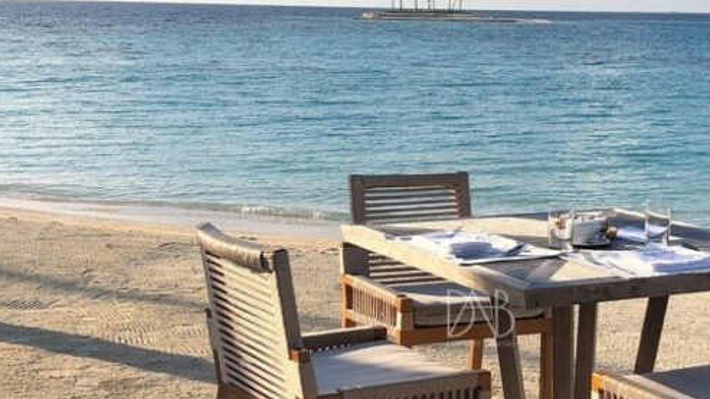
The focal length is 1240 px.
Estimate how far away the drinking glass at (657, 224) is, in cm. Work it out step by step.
Opposite edges: (657, 207), (657, 246)
Real size: about 13.3 cm
Apparent size = 246 - 207 = 39 px
Depth = focal length * real size / apparent size = 1240 * 13.3 / 39 = 422.9 cm
